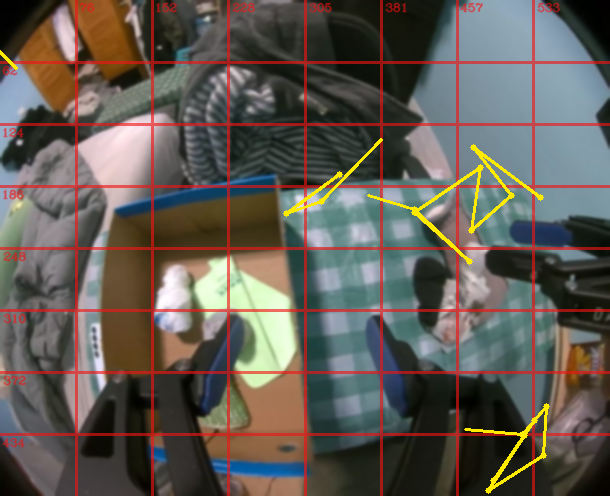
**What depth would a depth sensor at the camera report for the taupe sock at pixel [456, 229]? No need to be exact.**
about 283 mm

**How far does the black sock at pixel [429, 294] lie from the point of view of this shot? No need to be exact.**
about 277 mm

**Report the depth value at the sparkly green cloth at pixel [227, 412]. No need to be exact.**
about 246 mm

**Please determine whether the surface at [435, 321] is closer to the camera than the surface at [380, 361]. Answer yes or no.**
no

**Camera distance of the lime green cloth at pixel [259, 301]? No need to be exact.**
about 303 mm

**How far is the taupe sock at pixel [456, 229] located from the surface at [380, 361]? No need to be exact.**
about 278 mm

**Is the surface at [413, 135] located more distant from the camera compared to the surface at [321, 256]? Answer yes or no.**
yes

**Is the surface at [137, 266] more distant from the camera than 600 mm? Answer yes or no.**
no

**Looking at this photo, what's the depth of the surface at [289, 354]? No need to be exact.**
about 283 mm

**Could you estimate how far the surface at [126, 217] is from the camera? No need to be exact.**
about 246 mm

